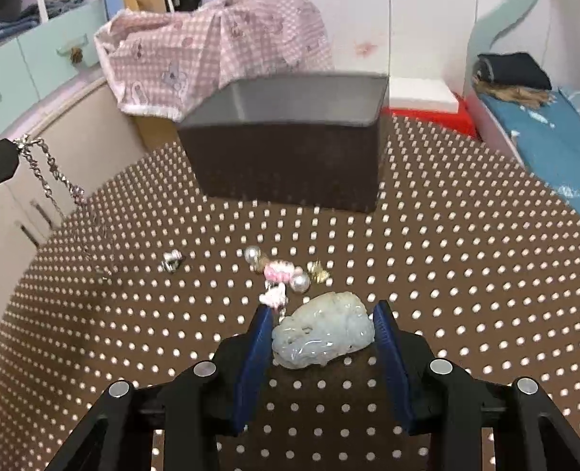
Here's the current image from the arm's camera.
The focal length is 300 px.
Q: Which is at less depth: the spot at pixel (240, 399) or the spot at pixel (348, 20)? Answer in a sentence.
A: It looks like the spot at pixel (240, 399) is nearer.
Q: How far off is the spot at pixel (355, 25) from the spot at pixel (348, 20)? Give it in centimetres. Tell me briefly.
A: About 3.5 cm, straight-line.
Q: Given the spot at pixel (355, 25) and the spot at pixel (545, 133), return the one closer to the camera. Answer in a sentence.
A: The closer one is the spot at pixel (545, 133).
